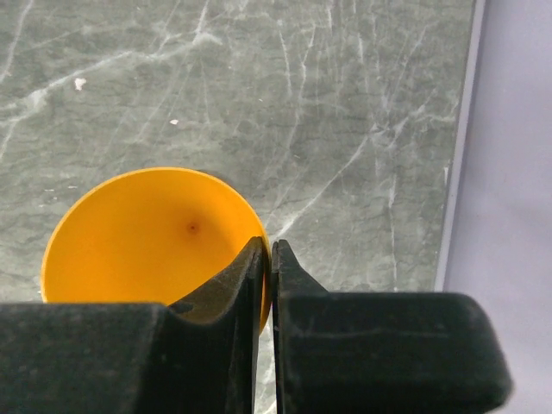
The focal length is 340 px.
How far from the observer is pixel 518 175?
312 mm

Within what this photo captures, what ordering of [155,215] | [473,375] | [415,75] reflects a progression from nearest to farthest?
[473,375]
[155,215]
[415,75]

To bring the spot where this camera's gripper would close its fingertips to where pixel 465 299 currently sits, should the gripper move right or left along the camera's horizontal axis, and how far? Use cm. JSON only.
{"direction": "right", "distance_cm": 2.2}

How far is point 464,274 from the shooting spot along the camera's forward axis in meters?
0.359

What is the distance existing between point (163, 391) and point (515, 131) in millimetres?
385

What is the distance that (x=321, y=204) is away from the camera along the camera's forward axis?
31.0cm

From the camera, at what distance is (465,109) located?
347 millimetres

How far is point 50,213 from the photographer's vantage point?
263 mm

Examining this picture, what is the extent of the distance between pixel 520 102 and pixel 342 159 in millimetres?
181

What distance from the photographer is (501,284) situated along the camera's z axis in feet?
1.034

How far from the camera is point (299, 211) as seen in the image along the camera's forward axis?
0.306m

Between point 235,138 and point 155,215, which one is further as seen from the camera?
point 235,138

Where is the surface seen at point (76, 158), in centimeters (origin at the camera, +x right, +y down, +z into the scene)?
(-16.3, -3.7, 26.5)

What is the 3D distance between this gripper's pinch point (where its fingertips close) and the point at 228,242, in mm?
38

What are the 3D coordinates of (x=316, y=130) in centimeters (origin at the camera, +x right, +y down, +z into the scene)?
(3.1, -6.7, 30.6)

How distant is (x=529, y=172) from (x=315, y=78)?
211mm

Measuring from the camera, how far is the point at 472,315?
0.034m

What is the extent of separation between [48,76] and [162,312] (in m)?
0.302

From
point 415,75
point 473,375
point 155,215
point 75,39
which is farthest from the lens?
point 415,75

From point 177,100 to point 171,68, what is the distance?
0.026 meters

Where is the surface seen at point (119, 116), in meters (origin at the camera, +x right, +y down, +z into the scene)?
(-0.131, -0.070, 0.271)

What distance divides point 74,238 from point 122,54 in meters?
0.197

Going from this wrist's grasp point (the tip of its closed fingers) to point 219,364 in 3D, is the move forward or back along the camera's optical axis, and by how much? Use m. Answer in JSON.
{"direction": "back", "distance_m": 0.102}

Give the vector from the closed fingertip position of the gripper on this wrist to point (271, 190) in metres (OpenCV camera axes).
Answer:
(-0.007, -0.029, 0.150)

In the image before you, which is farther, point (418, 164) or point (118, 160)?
point (418, 164)

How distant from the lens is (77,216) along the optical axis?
129mm

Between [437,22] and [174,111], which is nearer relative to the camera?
[174,111]
